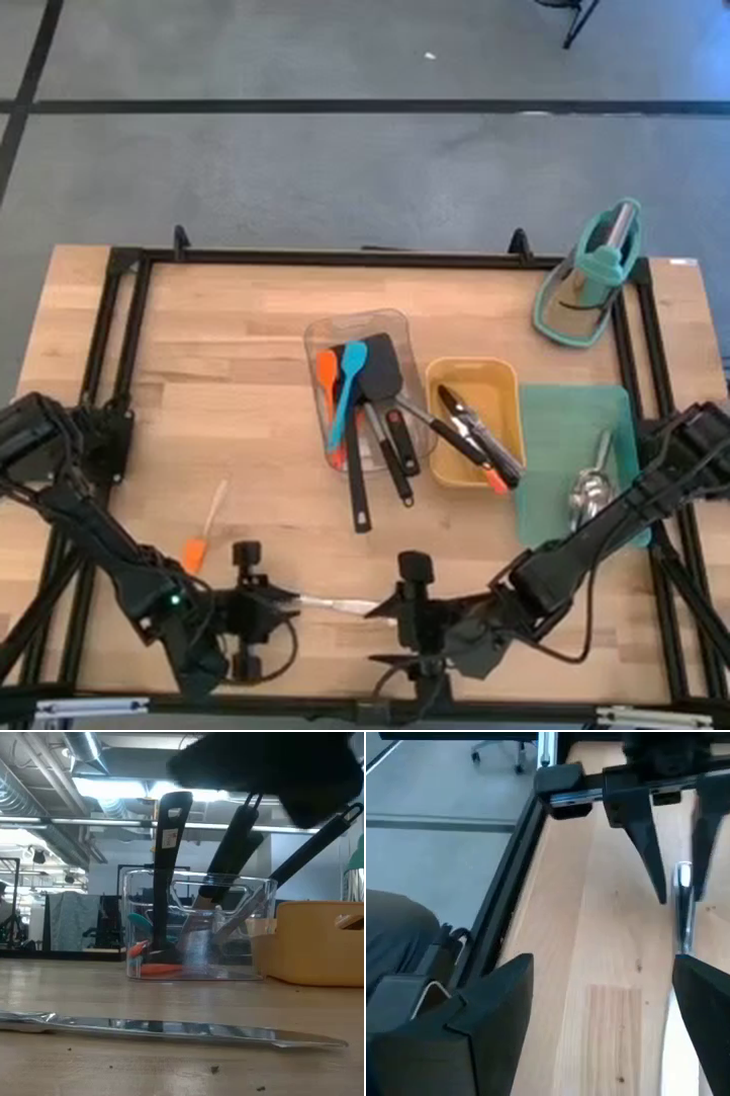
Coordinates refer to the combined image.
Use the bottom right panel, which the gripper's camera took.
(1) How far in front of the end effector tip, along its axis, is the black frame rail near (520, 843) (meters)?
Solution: ~0.215 meters
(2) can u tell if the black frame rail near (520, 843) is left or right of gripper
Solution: left
